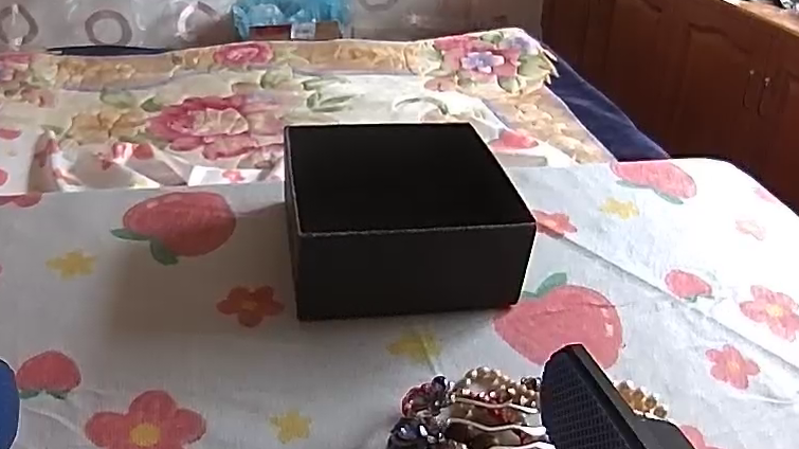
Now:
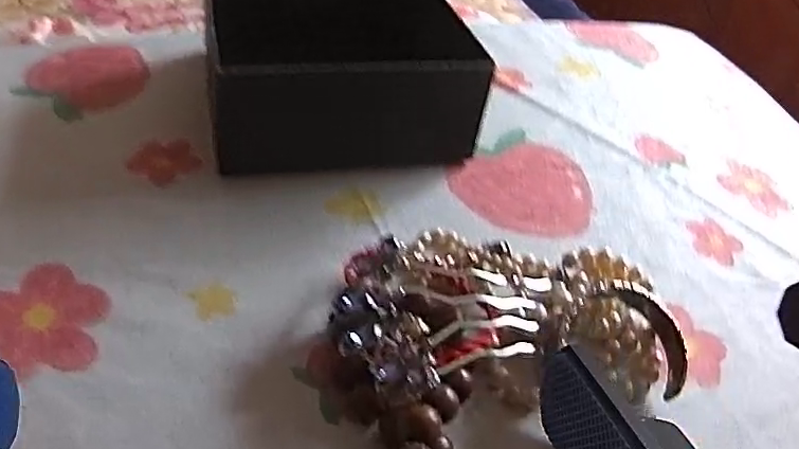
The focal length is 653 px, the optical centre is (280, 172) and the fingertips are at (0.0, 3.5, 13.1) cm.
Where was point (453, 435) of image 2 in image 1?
out of view
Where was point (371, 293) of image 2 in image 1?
[423, 423]
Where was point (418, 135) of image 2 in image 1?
[469, 284]
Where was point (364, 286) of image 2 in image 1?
[417, 417]
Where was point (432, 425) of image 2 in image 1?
out of view
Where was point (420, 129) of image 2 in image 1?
[471, 280]
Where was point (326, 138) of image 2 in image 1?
[390, 289]
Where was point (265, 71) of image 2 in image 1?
[339, 235]
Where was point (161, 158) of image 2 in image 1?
[248, 302]
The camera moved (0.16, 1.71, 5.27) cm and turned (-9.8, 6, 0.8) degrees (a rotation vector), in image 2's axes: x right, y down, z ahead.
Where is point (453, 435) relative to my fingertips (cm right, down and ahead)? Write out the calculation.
Match in image 1: out of view, so can't triangulate
Depth by eye ≈ 20.1 cm
Right of the camera ≈ 5.8 cm
Down from the camera ≈ 8.8 cm
Offset = (right, down, depth) - fingertips = (5.8, 8.8, 20.1) - (0.0, 3.5, 13.1) = (5.8, 5.3, 7.0) cm
Would the fingertips close on that exact spot? no
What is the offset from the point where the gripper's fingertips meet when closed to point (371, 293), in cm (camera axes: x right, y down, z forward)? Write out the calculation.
Match in image 1: (423, 423)
Lens distortion: too large to triangulate
Depth by eye ≈ 22.1 cm
Right of the camera = (x - centre x) * depth / focal length = (371 - 280) * 22.1 / 653 = 3.1 cm
Down from the camera = (y - centre y) * depth / focal length = (293 - 172) * 22.1 / 653 = 4.1 cm
Offset = (right, down, depth) - fingertips = (3.1, 4.1, 22.1) - (0.0, 3.5, 13.1) = (3.1, 0.6, 9.0) cm
Would the fingertips close on that exact spot? no
